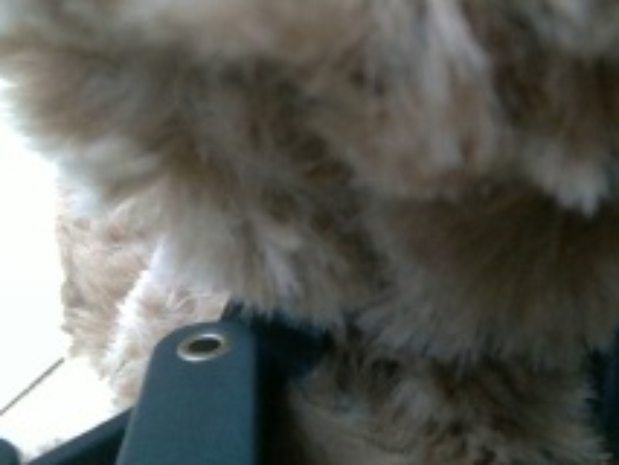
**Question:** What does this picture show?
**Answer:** It shows a close-up of shaggy tan fur with a dark part that has a ringed hole in front of it.

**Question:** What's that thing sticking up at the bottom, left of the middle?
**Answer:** A dark, round-ended part, probably a gripper finger

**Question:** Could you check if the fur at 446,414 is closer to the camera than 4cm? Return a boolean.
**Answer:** False

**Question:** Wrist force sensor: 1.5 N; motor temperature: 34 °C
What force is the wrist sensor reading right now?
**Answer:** 1.5 N

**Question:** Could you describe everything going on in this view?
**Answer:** Fluffy, light brown fur fills most of the view, looking slightly blurry and close to the camera. A dark, rounded-end piece with a metal-rimmed hole sticks up in front of it at the bottom. The background on the left is very bright, with a thin dark line near the lower corner.

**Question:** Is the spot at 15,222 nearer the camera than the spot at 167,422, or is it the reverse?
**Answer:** The spot at 167,422

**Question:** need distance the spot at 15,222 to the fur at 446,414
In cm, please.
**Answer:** 25.5cm

